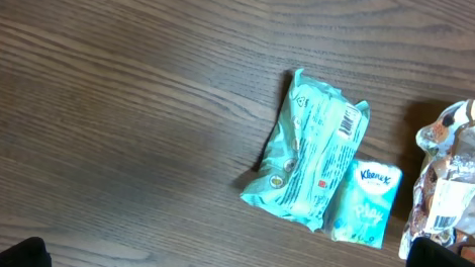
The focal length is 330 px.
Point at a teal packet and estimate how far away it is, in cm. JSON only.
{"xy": [321, 125], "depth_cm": 27.3}
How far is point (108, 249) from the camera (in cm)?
30.2
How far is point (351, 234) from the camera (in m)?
0.285
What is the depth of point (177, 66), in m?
0.282
